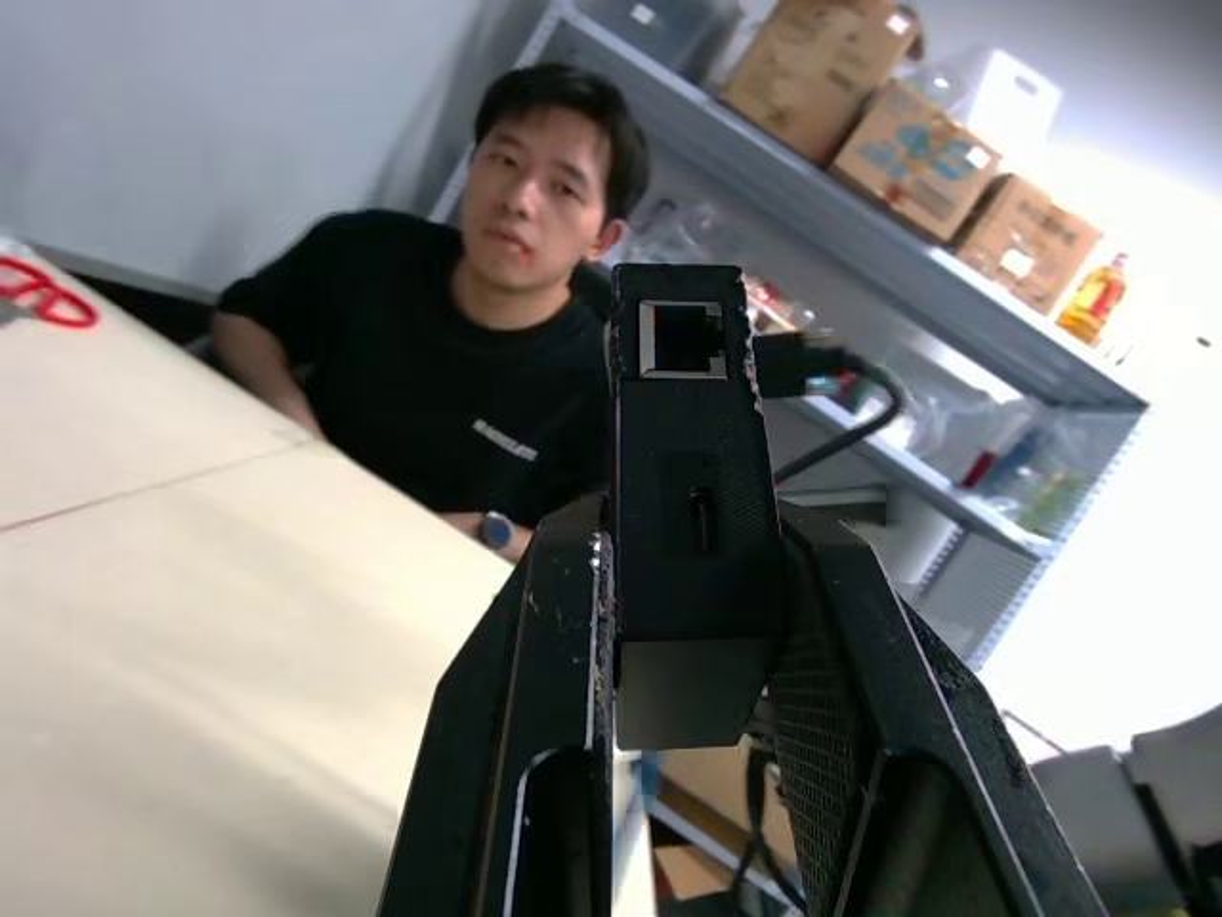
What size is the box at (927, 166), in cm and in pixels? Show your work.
Physical size: about 25.9 cm
Edges: (861, 123), (977, 199)
Size in pixels = sqrt((977 - 861)^2 + (199 - 123)^2) = 139 px
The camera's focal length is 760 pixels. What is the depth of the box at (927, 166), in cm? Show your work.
Distance from the camera = focal length * physical size / size in pixels = 760 * 25.9 / 139 = 141.6 cm
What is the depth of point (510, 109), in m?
0.786
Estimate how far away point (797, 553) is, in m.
0.083
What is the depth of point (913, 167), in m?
1.388
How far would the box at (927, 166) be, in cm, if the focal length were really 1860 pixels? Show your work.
Distance from the camera = focal length * physical size / size in pixels = 1860 * 25.9 / 139 = 346.6 cm
